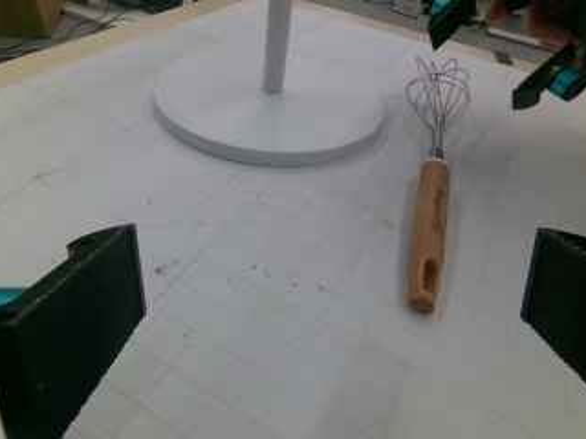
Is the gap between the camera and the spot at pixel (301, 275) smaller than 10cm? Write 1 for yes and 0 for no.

0

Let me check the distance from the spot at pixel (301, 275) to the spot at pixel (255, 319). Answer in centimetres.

3.9

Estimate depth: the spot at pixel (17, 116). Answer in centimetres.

30.9

